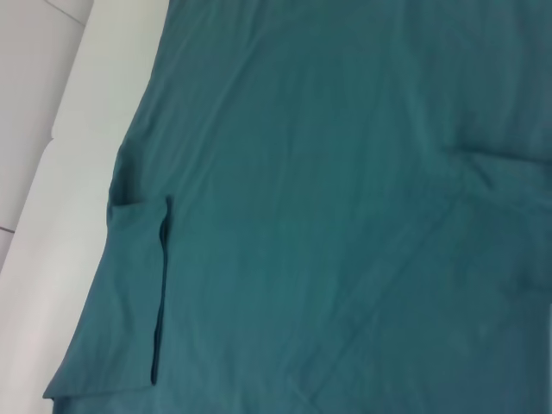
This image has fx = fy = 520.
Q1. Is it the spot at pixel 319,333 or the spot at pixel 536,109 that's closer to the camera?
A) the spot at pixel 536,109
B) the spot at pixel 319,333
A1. A)

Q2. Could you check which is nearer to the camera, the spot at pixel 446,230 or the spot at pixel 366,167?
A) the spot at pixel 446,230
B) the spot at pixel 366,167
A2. A)

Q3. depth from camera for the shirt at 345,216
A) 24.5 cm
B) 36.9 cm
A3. B)

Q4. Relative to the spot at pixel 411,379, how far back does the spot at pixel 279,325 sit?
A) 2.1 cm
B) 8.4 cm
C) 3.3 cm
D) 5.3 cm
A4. B)

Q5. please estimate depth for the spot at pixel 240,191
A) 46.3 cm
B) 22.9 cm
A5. A)

